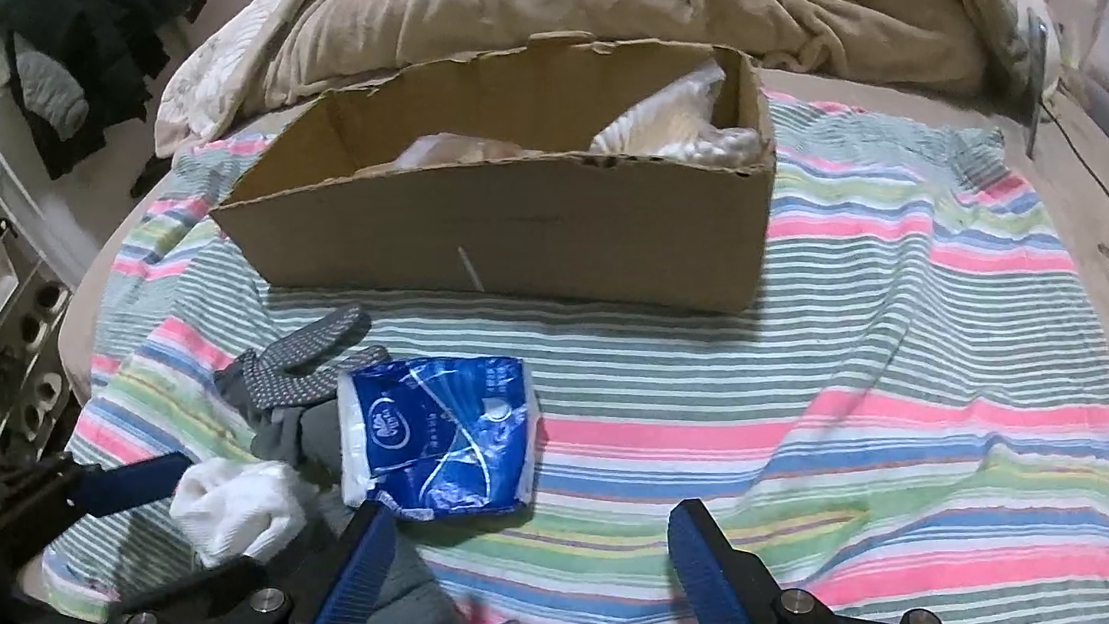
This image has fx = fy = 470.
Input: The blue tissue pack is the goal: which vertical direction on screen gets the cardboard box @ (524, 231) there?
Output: Down
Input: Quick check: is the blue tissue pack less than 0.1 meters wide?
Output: Yes
